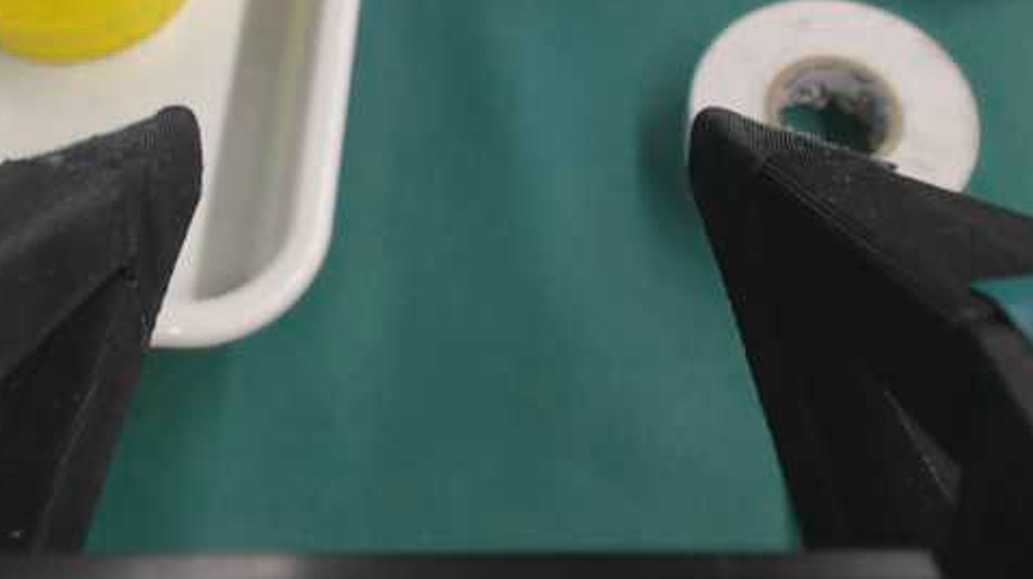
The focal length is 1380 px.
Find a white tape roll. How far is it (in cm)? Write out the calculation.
Pixel: (843, 63)
Edge pixels: (711, 46), (978, 115)
Size in pixels = √((978 − 711)² + (115 − 46)²) = 276 px
Actual size ≈ 7.4 cm
Distance from the camera = focal length × actual size ÷ size in pixels = 1380 × 7.4 ÷ 276 = 37.0 cm
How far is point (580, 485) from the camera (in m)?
0.343
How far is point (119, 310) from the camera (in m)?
0.141
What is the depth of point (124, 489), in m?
0.347
